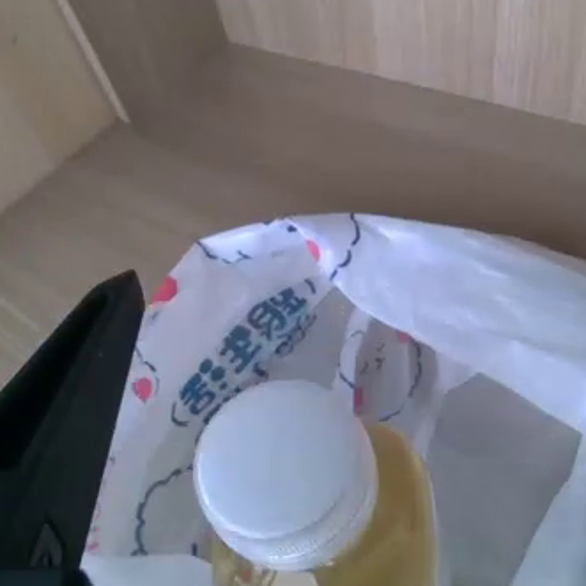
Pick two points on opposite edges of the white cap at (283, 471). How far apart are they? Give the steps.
Physical size ≈ 3.9 cm
Endpoints: (220, 409), (352, 540)
Apparent size = sqrt((352 - 220)^2 + (540 - 409)^2) = 186 px
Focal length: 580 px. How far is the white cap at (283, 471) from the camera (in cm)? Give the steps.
Distance = focal length * physical size / apparent size = 580 * 3.9 / 186 = 12.2 cm
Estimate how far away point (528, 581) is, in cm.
24.4
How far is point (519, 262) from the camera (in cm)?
25.7
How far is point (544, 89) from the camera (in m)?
0.421
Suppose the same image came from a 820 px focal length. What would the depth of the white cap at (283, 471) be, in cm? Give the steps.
Distance = focal length * physical size / apparent size = 820 * 3.9 / 186 = 17.2 cm
